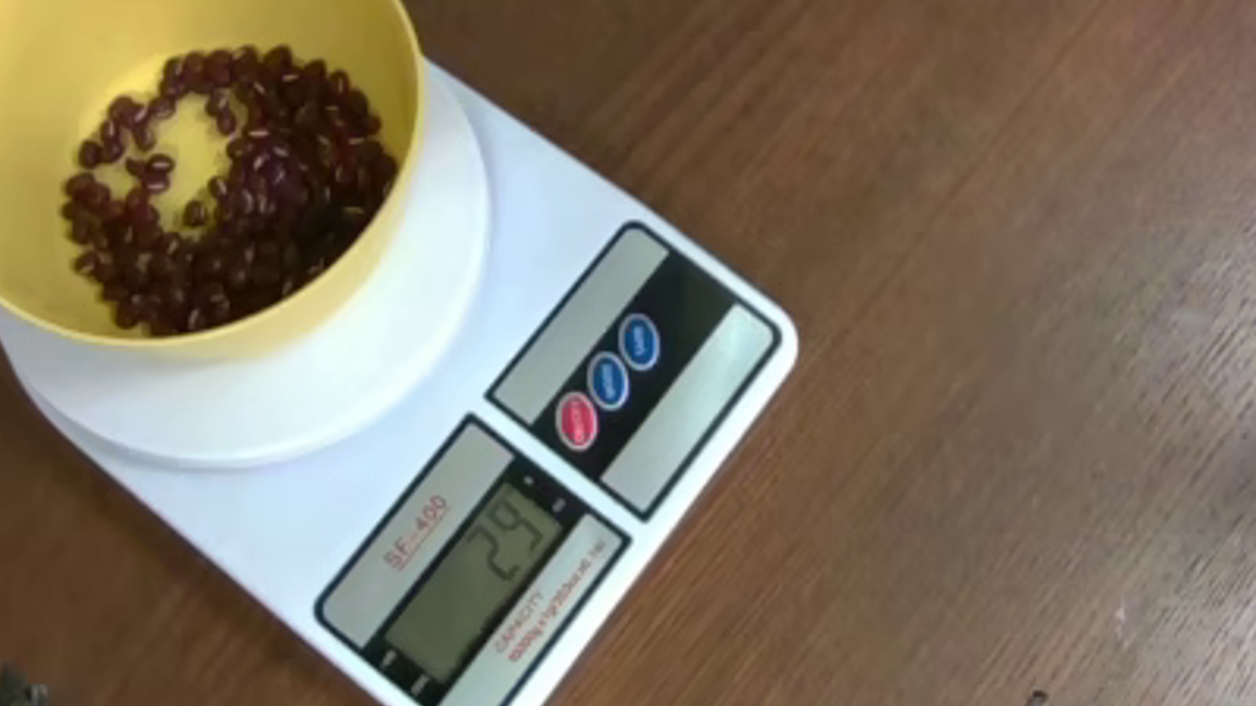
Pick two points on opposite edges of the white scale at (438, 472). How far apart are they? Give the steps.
Real size: about 15.0 cm
Edges: (220, 565), (550, 146)
Apparent size = sqrt((550 - 220)^2 + (565 - 146)^2) = 533 px
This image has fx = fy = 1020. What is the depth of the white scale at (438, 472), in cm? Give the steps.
Depth = focal length * real size / apparent size = 1020 * 15.0 / 533 = 28.7 cm
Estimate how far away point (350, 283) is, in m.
0.242
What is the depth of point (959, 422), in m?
0.297
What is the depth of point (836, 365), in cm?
30.3
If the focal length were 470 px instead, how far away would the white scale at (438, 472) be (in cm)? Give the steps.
Depth = focal length * real size / apparent size = 470 * 15.0 / 533 = 13.2 cm
